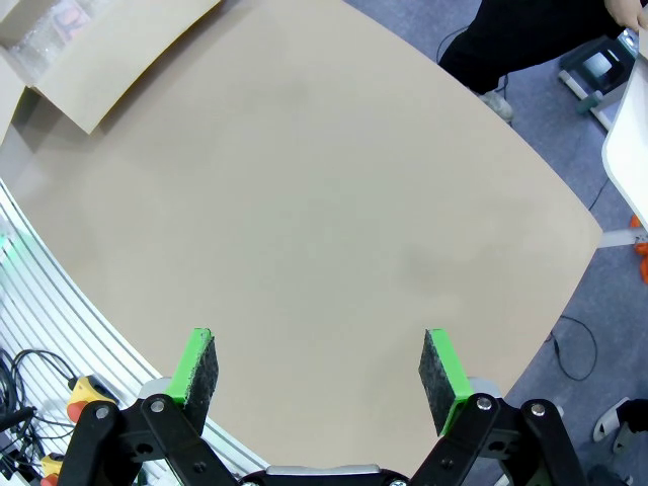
How far back from the lens is the spot at pixel (x=164, y=335)? Use meters. Roughly is fine.
0.45 m.

How far back from the lens is the spot at pixel (x=538, y=302)? Use meters. Roughly is fine.
0.47 m.

How far back from the lens is the spot at pixel (x=223, y=452)? Use meters. Roughly is fine.
0.58 m.

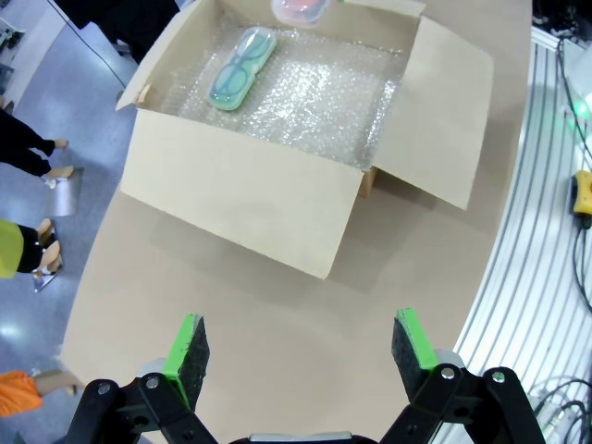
How far back from the lens is the spot at pixel (x=468, y=28)? Use meters. Roughly is fine.
0.46 m.

How far back from the lens is the spot at pixel (x=29, y=117)? Use meters. Roughly is fine.
2.07 m.

How far back from the lens is the spot at pixel (x=185, y=25)? Use meters. Roughly is fine.
0.46 m.

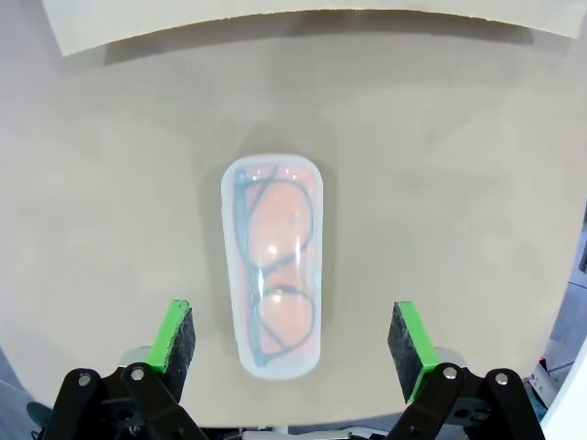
How far back from the lens is the spot at pixel (x=459, y=86)? Use meters. Roughly is fine.
0.21 m.

How far back from the lens is the spot at pixel (x=190, y=217)? Use meters. Roughly is fine.
0.23 m.

How far back from the lens is the spot at pixel (x=99, y=143)? Use meters. Roughly is fine.
0.21 m.

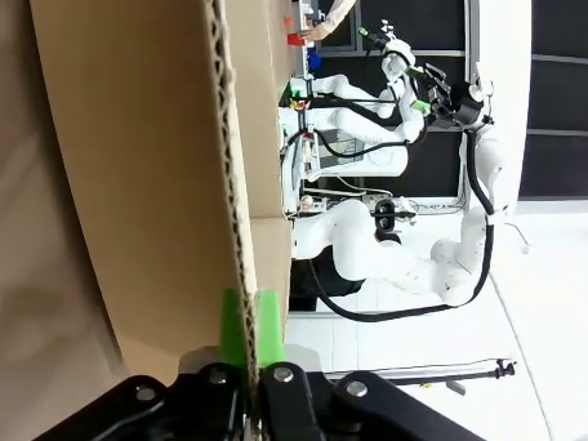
How far back from the lens is the spot at pixel (x=547, y=56)? Use meters. Roughly is fine.
4.33 m.

How far back from the lens is the spot at pixel (x=357, y=230)? Use meters. Roughly is fine.
1.21 m.

How far back from the lens is the spot at pixel (x=517, y=342)? Use meters. Roughly is fine.
3.44 m.

